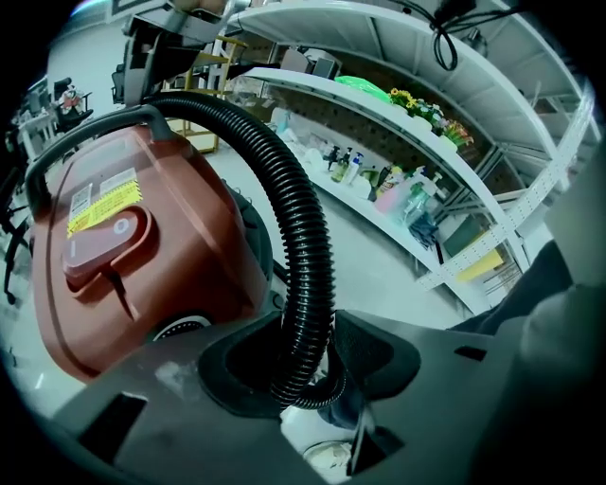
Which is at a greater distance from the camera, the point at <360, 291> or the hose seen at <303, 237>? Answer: The point at <360, 291>.
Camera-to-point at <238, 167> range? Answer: 33.3 inches.
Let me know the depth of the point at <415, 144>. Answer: 31.7 inches.
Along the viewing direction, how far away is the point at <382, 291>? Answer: 25.9 inches.
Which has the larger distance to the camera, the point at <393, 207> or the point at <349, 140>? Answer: The point at <349, 140>.
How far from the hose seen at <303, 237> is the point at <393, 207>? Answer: 30.0 inches.
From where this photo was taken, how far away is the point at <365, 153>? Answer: 41.1 inches.
